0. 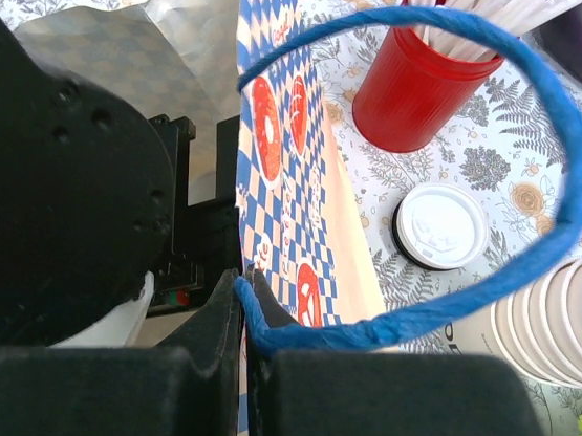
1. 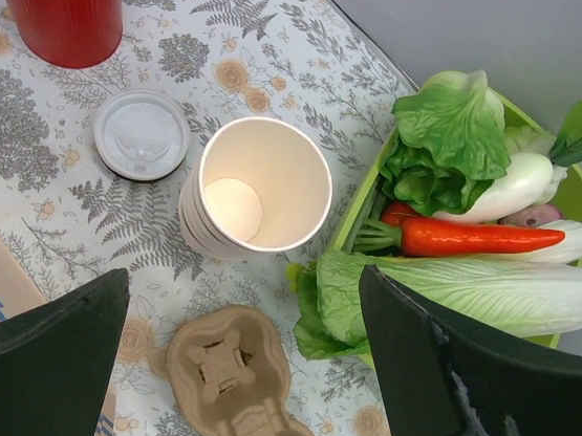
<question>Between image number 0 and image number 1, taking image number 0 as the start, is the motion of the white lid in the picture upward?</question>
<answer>yes</answer>
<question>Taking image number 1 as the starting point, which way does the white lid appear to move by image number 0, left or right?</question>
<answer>right</answer>
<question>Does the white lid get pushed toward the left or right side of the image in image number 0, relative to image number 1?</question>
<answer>right</answer>
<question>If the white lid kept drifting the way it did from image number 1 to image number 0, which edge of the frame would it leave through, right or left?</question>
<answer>right</answer>
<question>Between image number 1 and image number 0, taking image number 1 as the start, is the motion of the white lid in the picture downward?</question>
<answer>yes</answer>
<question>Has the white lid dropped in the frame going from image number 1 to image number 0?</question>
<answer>yes</answer>
